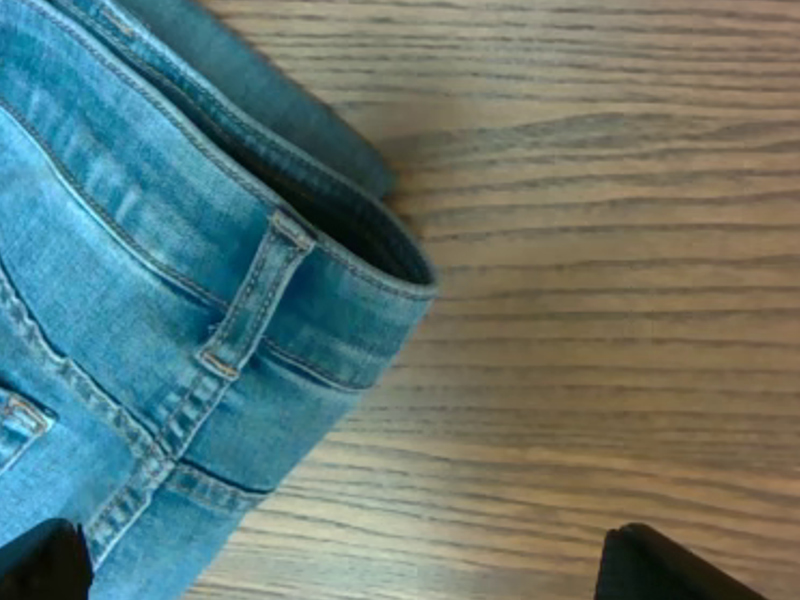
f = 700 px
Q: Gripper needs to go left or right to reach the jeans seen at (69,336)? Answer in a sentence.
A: To grasp the jeans seen at (69,336), the jaws have to slide left.
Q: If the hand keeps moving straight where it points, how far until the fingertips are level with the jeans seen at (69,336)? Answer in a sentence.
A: The approach-axis offset between the TCP and the jeans seen at (69,336) is 151 millimetres.
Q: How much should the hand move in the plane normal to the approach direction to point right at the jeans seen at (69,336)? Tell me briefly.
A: You'd move 99 millimetres to the left and 44 millimetres down.
